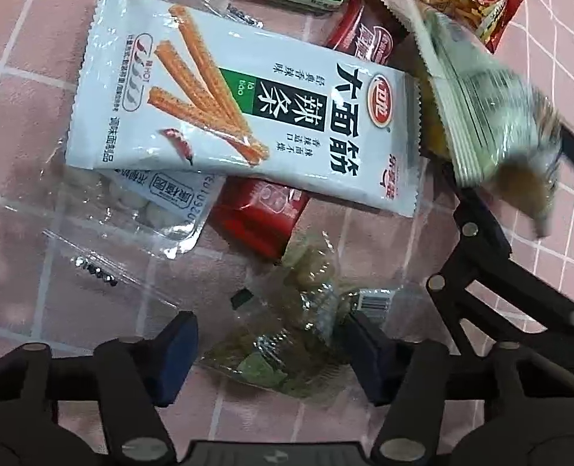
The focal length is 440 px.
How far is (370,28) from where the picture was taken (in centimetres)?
17.2

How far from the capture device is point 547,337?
13.2cm

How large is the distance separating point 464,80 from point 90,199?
0.482ft

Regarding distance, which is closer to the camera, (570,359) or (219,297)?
(570,359)

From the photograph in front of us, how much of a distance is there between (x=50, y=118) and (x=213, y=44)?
0.063m

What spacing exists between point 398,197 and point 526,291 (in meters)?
0.063

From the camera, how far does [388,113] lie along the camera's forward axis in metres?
0.166

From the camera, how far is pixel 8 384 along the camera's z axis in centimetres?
7.5

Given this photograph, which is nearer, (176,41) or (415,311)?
(176,41)

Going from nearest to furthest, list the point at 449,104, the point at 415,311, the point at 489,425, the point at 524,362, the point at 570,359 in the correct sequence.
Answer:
the point at 489,425 → the point at 524,362 → the point at 570,359 → the point at 449,104 → the point at 415,311

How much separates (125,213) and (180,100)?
4.4 cm

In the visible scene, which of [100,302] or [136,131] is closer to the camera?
[136,131]

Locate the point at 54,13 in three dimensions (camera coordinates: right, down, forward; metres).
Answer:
(-0.086, -0.081, 0.132)

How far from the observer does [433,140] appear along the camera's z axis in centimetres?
16.9

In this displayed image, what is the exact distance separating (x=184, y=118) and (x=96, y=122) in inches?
1.08

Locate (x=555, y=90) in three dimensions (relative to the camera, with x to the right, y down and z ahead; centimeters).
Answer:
(18.8, -9.7, 25.2)

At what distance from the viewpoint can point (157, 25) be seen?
125 mm

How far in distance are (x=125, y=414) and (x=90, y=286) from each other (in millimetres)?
86

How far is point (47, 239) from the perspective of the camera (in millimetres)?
137

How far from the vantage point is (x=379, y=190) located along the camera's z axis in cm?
16.5

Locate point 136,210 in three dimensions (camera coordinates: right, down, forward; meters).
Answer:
(-0.051, -0.007, 0.141)

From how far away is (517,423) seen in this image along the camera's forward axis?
62 mm

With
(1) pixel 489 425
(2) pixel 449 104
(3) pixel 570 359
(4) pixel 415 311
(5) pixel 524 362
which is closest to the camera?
(1) pixel 489 425
